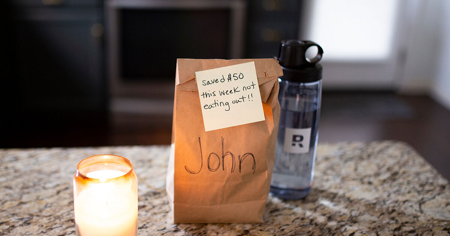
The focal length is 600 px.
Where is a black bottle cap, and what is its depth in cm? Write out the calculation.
Location: (299, 61)
Edges: (281, 42), (317, 80)
Size in pixels = √((317 - 281)² + (80 - 42)²) = 52 px
Physical size ≈ 7.3 cm
Distance from the camera = focal length × physical size / size in pixels = 600 × 7.3 / 52 = 84.2 cm
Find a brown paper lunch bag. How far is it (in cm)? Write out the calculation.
Location: (224, 146)
Edges: (212, 222), (232, 60)
Size in pixels = √((232 - 212)² + (222 - 60)²) = 163 px
Physical size ≈ 21.4 cm
Distance from the camera = focal length × physical size / size in pixels = 600 × 21.4 / 163 = 78.8 cm
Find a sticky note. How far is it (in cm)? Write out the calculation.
Location: (229, 96)
Edges: (201, 112), (257, 79)
Size in pixels = √((257 - 201)² + (112 - 79)²) = 65 px
Physical size ≈ 8.4 cm
Distance from the camera = focal length × physical size / size in pixels = 600 × 8.4 / 65 = 77.5 cm
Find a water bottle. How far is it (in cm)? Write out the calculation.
Location: (297, 119)
Edges: (292, 199), (301, 41)
Size in pixels = √((301 - 292)² + (199 - 41)²) = 158 px
Physical size ≈ 22.6 cm
Distance from the camera = focal length × physical size / size in pixels = 600 × 22.6 / 158 = 85.8 cm
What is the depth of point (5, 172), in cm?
90.8
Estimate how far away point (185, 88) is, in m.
0.76
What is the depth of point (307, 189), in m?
0.88
